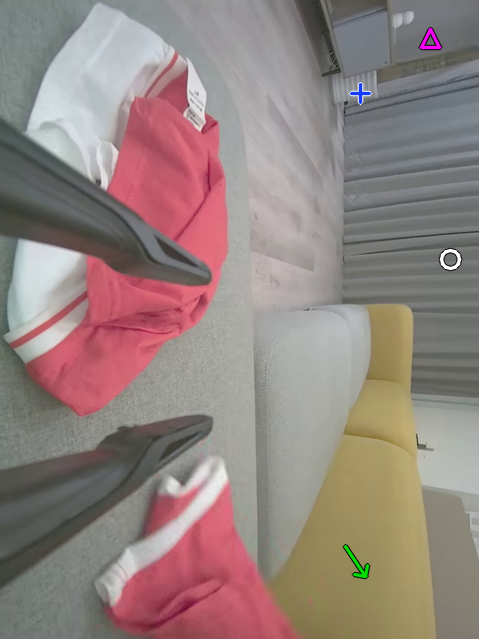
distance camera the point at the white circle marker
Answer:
317 centimeters.
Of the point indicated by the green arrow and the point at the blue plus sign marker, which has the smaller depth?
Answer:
The point indicated by the green arrow.
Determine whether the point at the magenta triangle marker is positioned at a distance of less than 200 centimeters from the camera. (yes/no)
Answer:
No.
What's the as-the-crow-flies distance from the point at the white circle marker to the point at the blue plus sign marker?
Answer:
166 centimeters.
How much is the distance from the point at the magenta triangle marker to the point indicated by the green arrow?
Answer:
349 centimeters.
